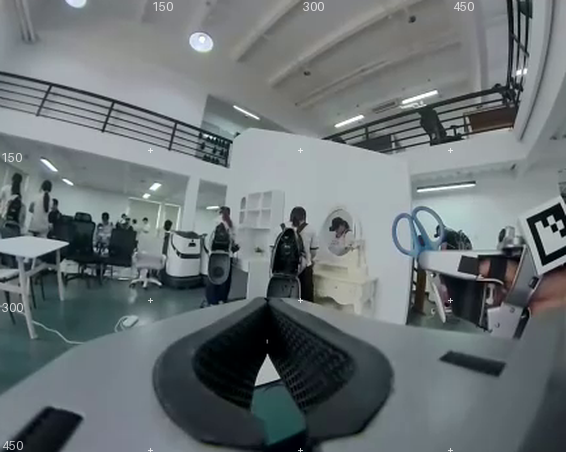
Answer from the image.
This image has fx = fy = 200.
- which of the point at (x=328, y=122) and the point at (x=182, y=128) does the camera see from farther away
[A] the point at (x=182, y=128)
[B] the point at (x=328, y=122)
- [B]
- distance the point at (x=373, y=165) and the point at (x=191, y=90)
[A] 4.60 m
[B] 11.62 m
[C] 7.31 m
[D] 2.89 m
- [A]
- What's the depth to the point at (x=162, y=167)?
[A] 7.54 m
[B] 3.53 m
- [B]
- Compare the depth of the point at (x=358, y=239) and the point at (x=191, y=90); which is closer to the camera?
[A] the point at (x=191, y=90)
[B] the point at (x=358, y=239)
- [B]
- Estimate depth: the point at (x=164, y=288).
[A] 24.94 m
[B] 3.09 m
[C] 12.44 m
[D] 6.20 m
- [B]
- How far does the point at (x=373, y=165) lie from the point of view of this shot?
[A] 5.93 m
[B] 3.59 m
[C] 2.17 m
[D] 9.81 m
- [C]
